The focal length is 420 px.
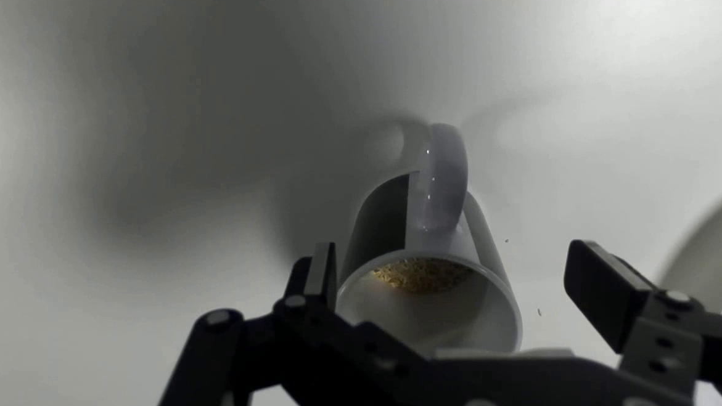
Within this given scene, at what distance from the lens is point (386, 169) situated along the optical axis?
0.271 meters

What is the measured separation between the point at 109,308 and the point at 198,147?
0.174m

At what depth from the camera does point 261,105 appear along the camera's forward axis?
26.5cm

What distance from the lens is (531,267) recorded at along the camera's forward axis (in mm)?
288

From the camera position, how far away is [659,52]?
8.87 inches

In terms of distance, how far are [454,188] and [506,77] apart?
96 millimetres

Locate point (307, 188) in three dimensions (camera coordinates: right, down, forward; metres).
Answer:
(-0.036, -0.010, 0.284)

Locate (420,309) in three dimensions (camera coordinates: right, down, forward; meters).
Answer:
(0.039, 0.071, 0.279)

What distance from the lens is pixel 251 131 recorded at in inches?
10.72

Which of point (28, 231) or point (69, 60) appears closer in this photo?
point (69, 60)

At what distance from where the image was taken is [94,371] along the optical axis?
1.262ft

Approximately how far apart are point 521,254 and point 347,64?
0.554ft

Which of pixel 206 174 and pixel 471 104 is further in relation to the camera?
pixel 206 174

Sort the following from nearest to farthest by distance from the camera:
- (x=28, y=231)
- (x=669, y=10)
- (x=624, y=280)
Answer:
1. (x=624, y=280)
2. (x=669, y=10)
3. (x=28, y=231)

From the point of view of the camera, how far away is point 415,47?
24.0 cm

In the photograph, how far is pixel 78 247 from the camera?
33.0 cm

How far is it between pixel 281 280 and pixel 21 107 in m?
0.209

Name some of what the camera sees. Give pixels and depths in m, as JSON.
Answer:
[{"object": "handle", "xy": [445, 177], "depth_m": 0.185}]
